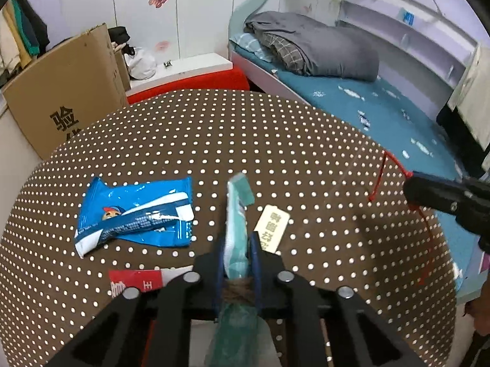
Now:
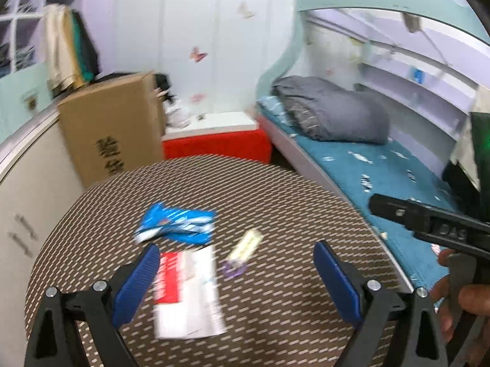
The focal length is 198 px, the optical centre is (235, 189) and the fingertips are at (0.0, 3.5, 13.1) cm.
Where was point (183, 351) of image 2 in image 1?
out of view
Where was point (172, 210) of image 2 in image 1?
[122, 189]
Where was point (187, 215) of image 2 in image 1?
[147, 193]
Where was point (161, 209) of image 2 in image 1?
[104, 190]
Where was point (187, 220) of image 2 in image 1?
[147, 205]
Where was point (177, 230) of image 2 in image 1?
[130, 228]
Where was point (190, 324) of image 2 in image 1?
out of view
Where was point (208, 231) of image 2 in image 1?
[186, 219]
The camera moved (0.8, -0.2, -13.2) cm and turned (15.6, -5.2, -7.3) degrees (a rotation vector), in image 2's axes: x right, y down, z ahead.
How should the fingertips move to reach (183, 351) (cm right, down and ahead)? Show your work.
In image 1: out of view, so can't triangulate
Depth ≈ 14.6 cm
Right of the camera ≈ -5.3 cm
Down from the camera ≈ 16.6 cm
From the fingertips = (right, down, depth) - fingertips = (-5.3, 16.6, 14.6) - (0.0, 3.5, 13.1) = (-5.3, 13.1, 1.5) cm
Would the fingertips close on that exact spot? no
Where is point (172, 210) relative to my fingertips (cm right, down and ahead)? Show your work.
In image 1: (122, 189)
Lens distortion: too large to triangulate
Depth ≈ 27.3 cm
Right of the camera ≈ -9.0 cm
Down from the camera ≈ 3.1 cm
From the fingertips = (right, down, depth) - fingertips = (-9.0, 3.1, 27.3) - (0.0, 3.5, 13.1) = (-9.0, -0.4, 14.2) cm
Would the fingertips close on that exact spot? no
